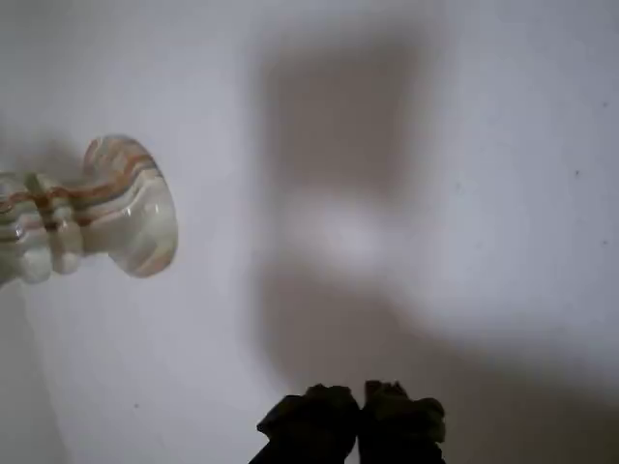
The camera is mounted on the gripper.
depth order point column 21, row 434 vs point column 17, row 235 - farther	Point column 21, row 434.
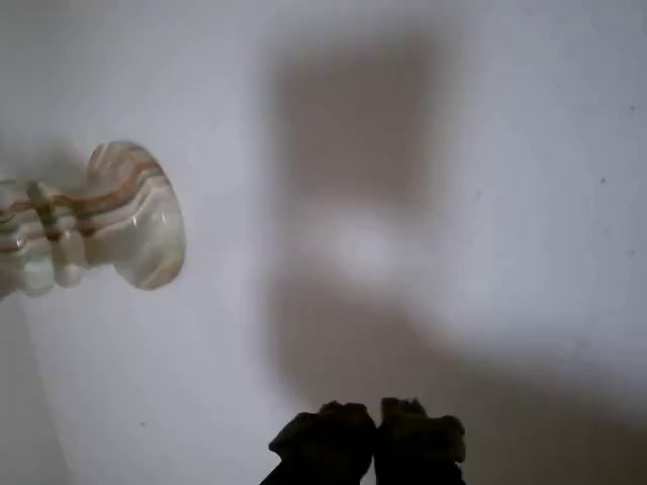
depth order point column 28, row 279 vs point column 57, row 419 - farther	Point column 57, row 419.
